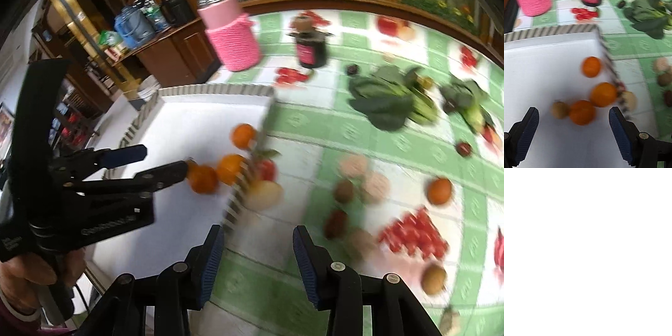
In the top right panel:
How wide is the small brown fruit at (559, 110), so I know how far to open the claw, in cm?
The small brown fruit at (559, 110): about 2.3 centimetres.
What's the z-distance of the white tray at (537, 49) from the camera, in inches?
Close to 8.8 inches.
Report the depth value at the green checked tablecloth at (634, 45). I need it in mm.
The camera is 235 millimetres from the green checked tablecloth at (634, 45).
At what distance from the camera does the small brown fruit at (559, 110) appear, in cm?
Estimated at 16.0 centimetres.
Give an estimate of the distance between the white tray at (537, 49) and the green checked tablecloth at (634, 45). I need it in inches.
About 7.2 inches, straight-line.
